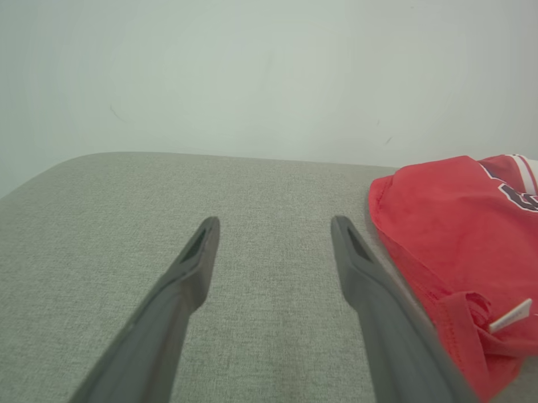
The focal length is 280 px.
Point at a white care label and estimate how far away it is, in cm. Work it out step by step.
Location: (518, 314)
Edges: (490, 332), (530, 306)
Apparent size = √((530 − 490)² + (332 − 306)²) = 48 px
Physical size ≈ 2.6 cm
Depth = focal length × physical size ÷ apparent size = 280 × 2.6 ÷ 48 = 15.2 cm
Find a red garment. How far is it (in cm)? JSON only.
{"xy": [493, 247], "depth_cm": 22.5}
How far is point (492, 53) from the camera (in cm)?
51.6
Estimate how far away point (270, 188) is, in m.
0.348
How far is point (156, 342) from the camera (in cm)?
6.1
